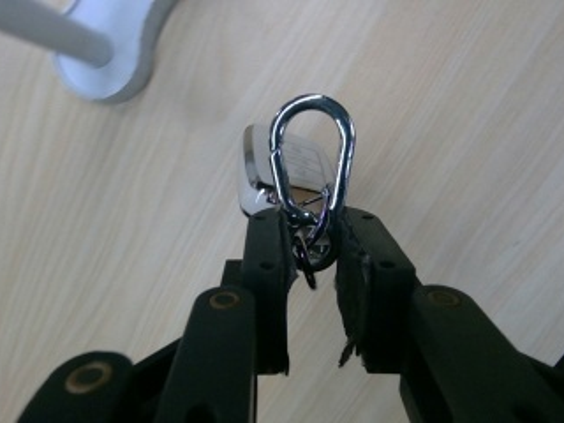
distance from camera to the spot at (191, 74):
9.0 inches
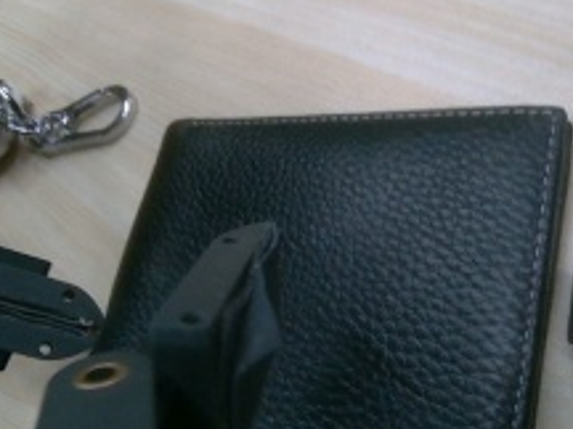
distance from camera to the silver snap hook at (83, 112):
9.0 inches
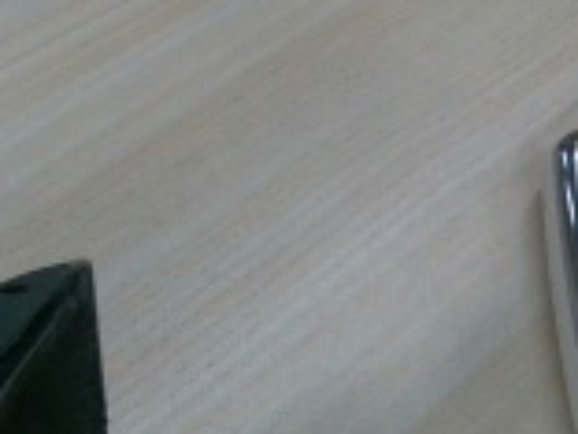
distance from camera to the spot at (413, 12):
7.3 inches
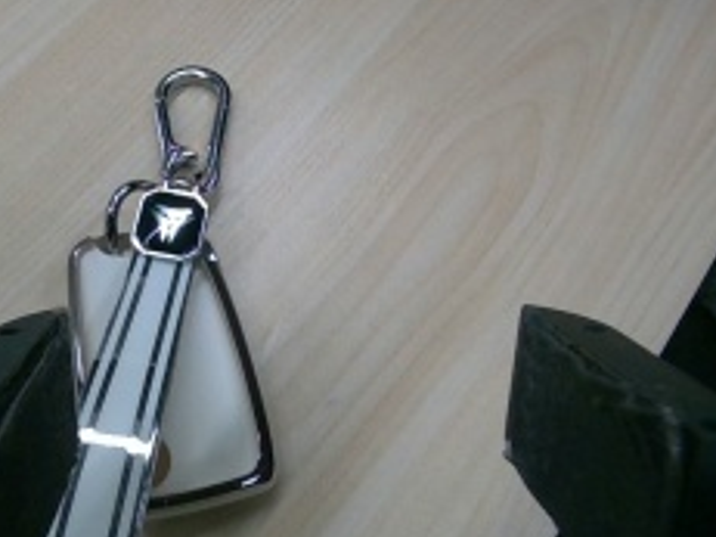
distance from camera to the white key fob at (184, 395):
5.5 inches
